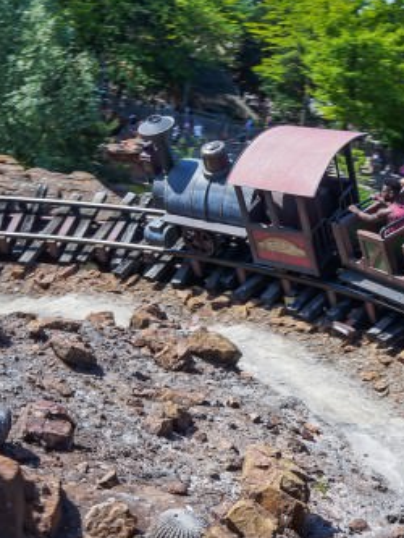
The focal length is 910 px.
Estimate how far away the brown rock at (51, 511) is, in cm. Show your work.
Edges: (53, 480), (47, 535)
Real span ≈ 38.4 cm
Apparent span = √((53 - 47)² + (535 - 480)²) = 55 px
Distance from the camera = focal length · real span / apparent span = 910 · 38.4 / 55 = 635.3 cm
